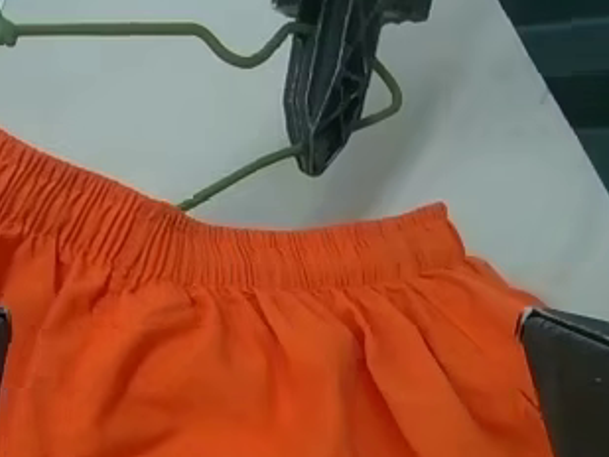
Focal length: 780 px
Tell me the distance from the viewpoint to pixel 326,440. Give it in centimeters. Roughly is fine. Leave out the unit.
23
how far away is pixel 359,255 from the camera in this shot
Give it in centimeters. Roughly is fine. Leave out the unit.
29
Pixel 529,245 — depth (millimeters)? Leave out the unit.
350
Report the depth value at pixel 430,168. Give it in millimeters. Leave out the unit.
407
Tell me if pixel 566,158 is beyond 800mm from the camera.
No.
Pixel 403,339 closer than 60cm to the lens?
Yes.
